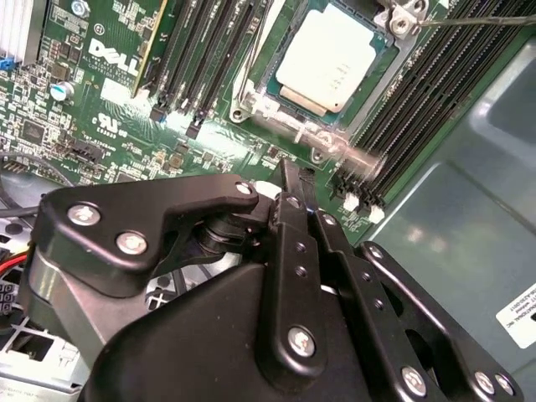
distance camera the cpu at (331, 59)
17.1 centimetres

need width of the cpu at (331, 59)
4.2 centimetres

